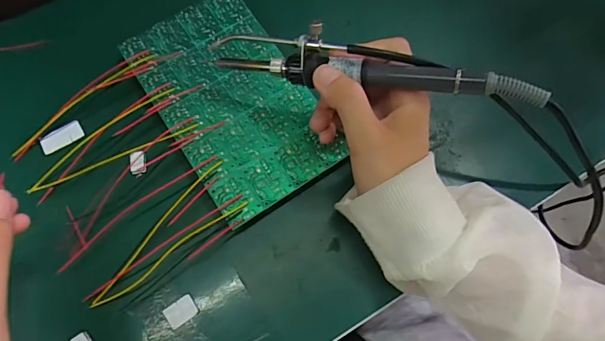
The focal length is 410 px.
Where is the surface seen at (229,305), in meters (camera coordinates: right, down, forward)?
(-0.049, 0.090, 0.273)

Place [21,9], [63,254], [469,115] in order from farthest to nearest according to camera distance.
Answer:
[21,9], [469,115], [63,254]

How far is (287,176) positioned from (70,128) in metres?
0.170

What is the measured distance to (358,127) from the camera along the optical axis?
22.8 centimetres

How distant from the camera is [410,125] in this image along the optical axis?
23.5cm

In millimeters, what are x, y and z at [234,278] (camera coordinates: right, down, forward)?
(-46, 73, 278)

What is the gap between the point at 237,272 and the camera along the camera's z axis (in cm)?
27.8

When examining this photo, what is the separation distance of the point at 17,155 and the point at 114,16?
0.138 metres

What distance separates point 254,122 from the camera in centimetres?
29.9

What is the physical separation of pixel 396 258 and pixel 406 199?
3.8cm

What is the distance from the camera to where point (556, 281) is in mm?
230

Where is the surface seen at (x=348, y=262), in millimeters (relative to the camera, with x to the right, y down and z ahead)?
(32, 64, 282)

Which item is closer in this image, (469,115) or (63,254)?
(63,254)

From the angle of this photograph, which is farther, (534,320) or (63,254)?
(63,254)

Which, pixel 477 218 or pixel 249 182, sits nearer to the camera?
pixel 477 218

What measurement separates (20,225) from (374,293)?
0.706 feet

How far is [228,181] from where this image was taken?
0.284 m

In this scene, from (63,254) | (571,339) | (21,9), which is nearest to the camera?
(571,339)

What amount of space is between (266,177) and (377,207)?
0.088 m

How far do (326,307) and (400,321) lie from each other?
14.5 cm

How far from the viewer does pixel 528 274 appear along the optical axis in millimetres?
229

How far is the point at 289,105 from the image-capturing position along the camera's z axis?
0.303 metres

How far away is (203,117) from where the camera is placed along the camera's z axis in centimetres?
30.0
